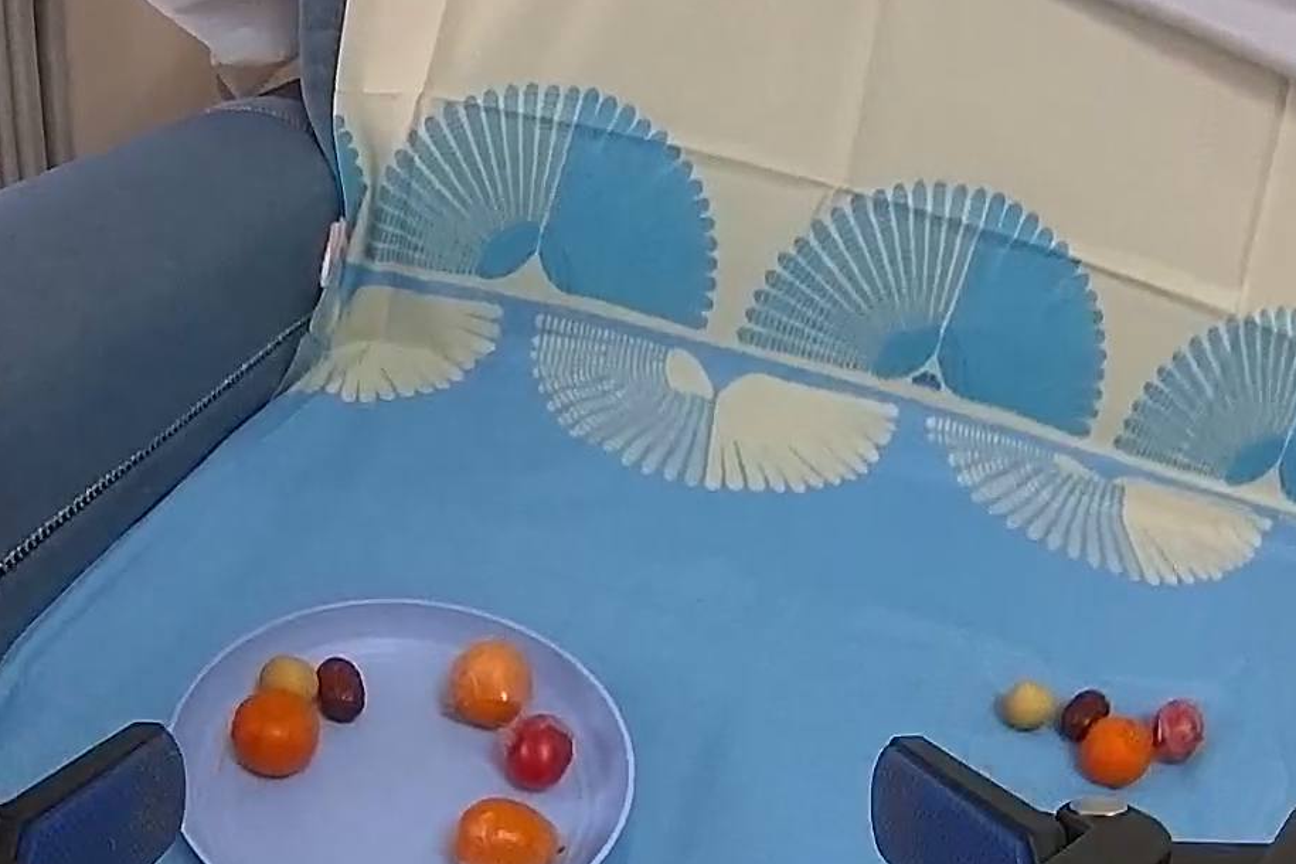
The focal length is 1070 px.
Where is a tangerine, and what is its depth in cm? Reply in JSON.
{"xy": [274, 727], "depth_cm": 43.6}
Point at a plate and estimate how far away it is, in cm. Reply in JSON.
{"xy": [344, 849], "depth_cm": 41.5}
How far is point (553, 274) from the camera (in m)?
0.792
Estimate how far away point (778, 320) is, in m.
0.766
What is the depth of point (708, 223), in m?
0.755
